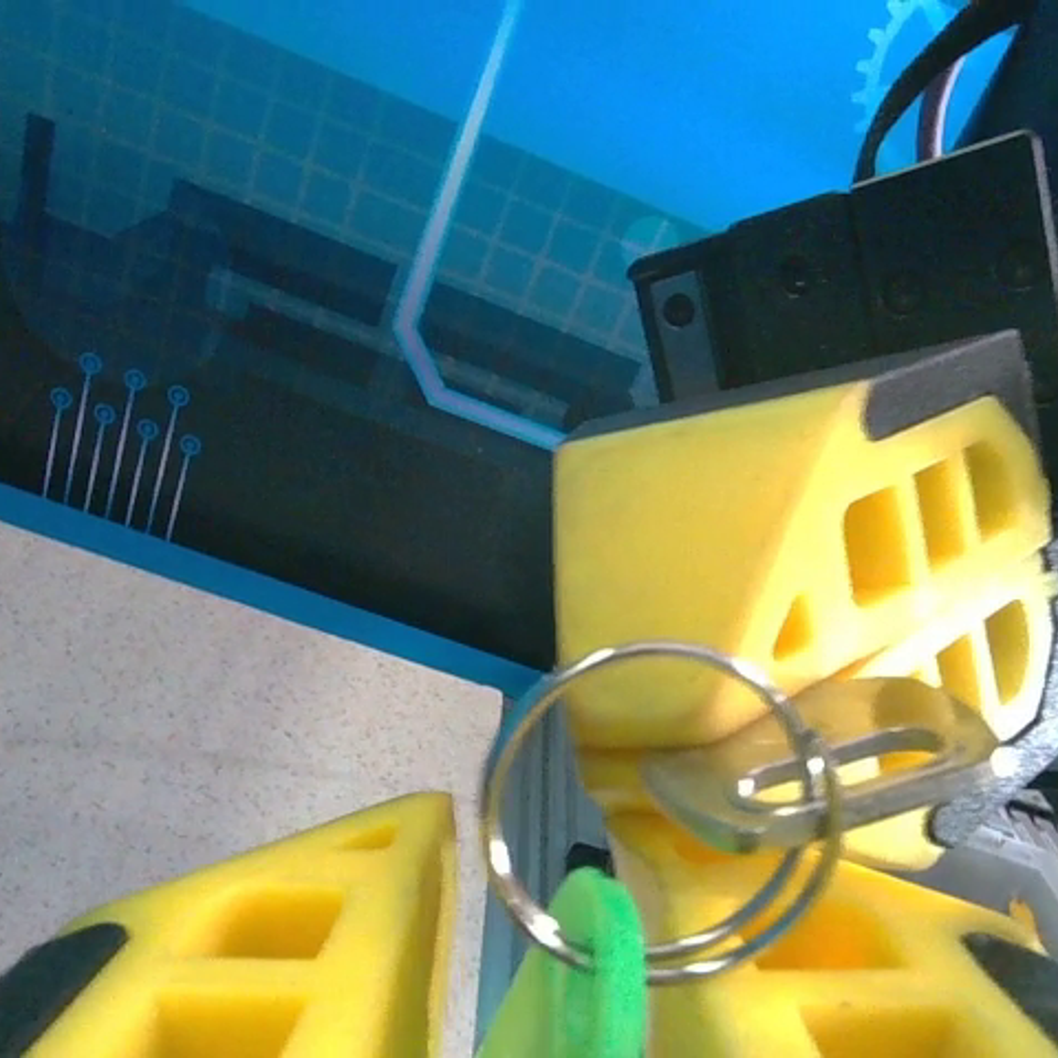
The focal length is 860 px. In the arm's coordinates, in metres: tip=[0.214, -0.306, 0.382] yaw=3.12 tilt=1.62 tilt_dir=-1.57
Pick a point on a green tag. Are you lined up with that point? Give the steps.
Green tag: at (591, 970)
Where the gripper would land, going straight down: (542, 842)
Error right in the picture ≈ -0.002 m
Error up in the picture ≈ -0.027 m
Picture right, in the arm's axes = (cos(yaw), sin(yaw)) = (cos(3.12), sin(3.12)) = (-1.000, 0.022)
Picture up, in the arm's axes = (-sin(yaw), cos(yaw)) = (-0.022, -1.000)
Move = error right × picture right + error up × picture up = -0.002 × (-1.000, 0.022) + (-0.027) × (-0.022, -1.000) = (0.003, 0.027) m
Goal = tip + move = (0.214, -0.306) + (0.003, 0.027) = (0.217, -0.279) m
Distance to move = √(0.003² + 0.027²) = 0.027 m
Lined up (within 0.02 m)? 0.027 ≥ 0.02, so no
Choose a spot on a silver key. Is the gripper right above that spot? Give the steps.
Silver key: at (849, 752)
Where the gripper would land, going straight down: (542, 842)
Error right in the picture ≈ 0.013 m
Error up in the picture ≈ -0.016 m (measured in the arm's xy plane; from this camera angle, the point appears above the landing spot)
Picture right, in the arm's axes = (cos(yaw), sin(yaw)) = (cos(3.12), sin(3.12)) = (-1.000, 0.022)
Picture up, in the arm's axes = (-sin(yaw), cos(yaw)) = (-0.022, -1.000)
Move = error right × picture right + error up × picture up = 0.013 × (-1.000, 0.022) + (-0.016) × (-0.022, -1.000) = (-0.013, 0.016) m
Goal = tip + move = (0.214, -0.306) + (-0.013, 0.016) = (0.201, -0.290) m
Distance to move = √((-0.013)² + 0.016²) = 0.021 m
Lined up (within 0.02 m)? 0.021 ≥ 0.02, so no
